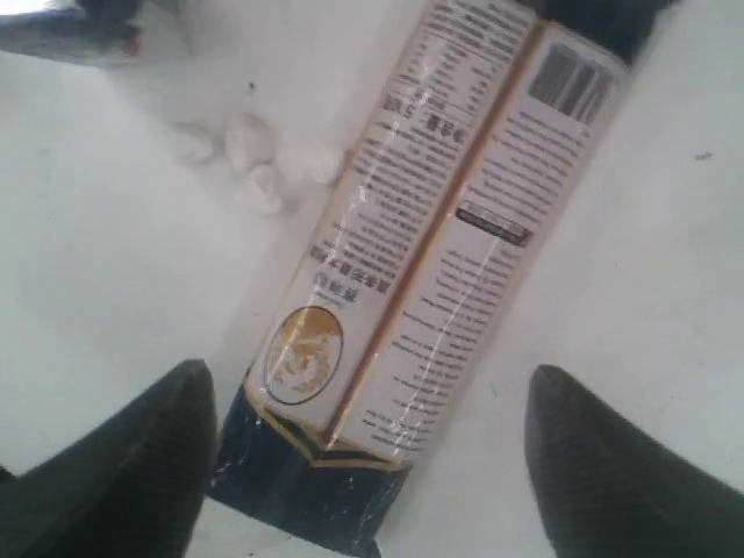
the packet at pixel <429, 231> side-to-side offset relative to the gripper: right by 2.6 cm
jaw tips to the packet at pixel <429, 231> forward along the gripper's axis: 12.2 cm
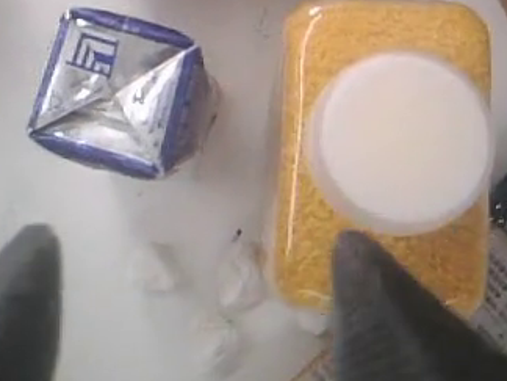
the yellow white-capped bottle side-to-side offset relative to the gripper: right by 4.1 cm
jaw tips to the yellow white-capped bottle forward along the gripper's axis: 4.6 cm
